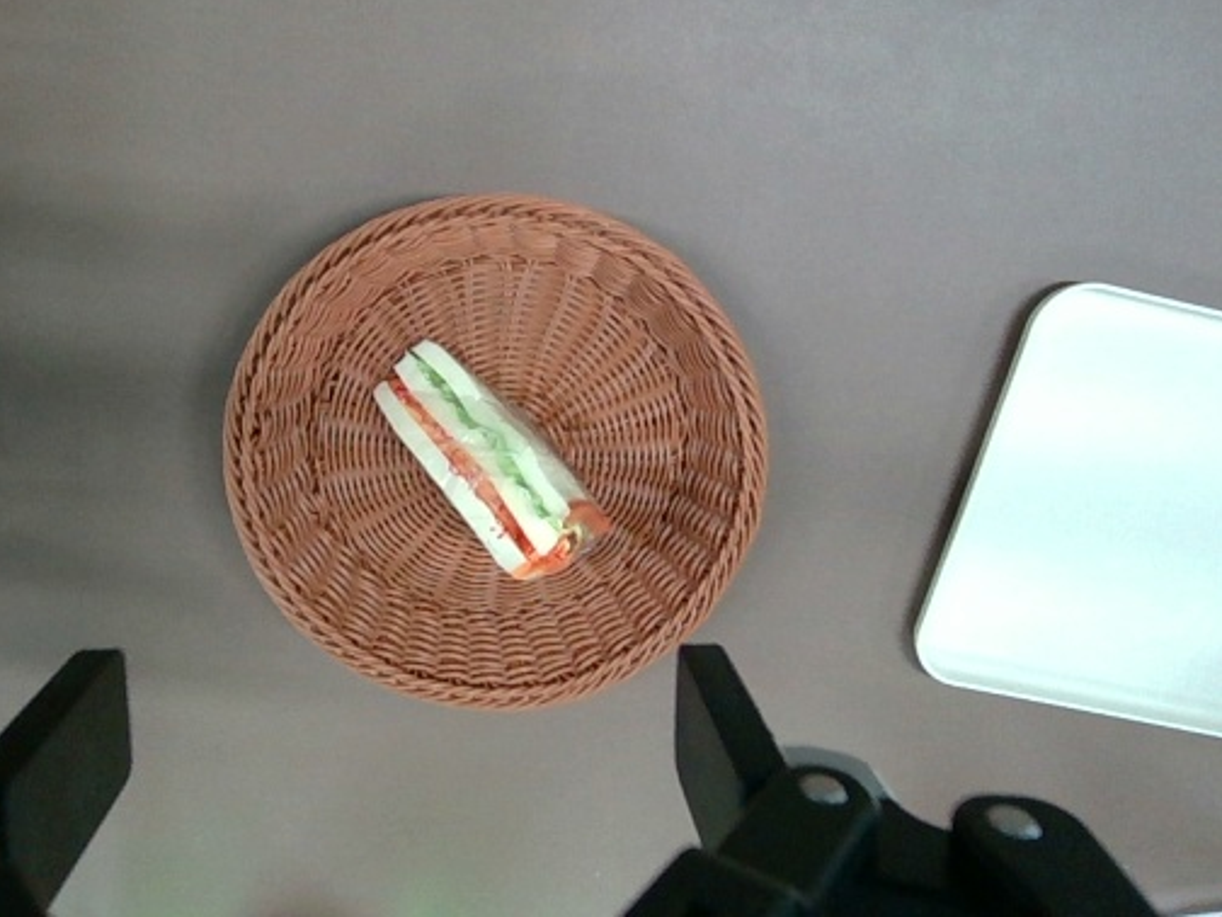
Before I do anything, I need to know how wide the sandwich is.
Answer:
Close to 5.4 centimetres.
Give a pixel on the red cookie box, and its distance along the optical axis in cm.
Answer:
I can't find the red cookie box in this picture.
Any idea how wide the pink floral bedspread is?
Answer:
I can't spot any pink floral bedspread.
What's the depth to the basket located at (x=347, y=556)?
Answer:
Roughly 55.9 centimetres.
